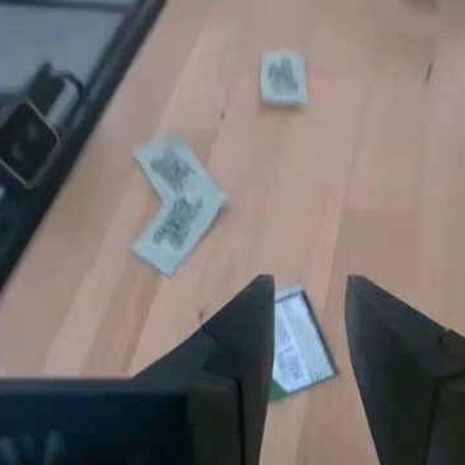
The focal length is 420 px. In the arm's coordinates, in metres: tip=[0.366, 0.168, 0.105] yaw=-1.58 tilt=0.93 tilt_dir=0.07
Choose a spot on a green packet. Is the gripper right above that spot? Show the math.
Green packet: pixel (304, 361)
Spot straight below the gripper: (317, 391)
Offset right in the picture ≈ -0.006 m
Offset up in the picture ≈ 0.014 m
Picture right, in the arm's axes = (cos(yaw), sin(yaw)) = (cos(-1.58), sin(-1.58)) = (-0.009, -1.000)
Picture up, in the arm's axes = (-sin(yaw), cos(yaw)) = (1.000, -0.009)
Move = offset right × picture right + offset up × picture up = -0.006 × (-0.009, -1.000) + 0.014 × (1.000, -0.009) = (0.014, 0.006) m
Target = tip + move = (0.366, 0.168) + (0.014, 0.006) = (0.380, 0.174) m
Distance to move = √(0.014² + 0.006²) = 0.015 m
Lined up (within 0.02 m)? 0.015 < 0.02, so yes
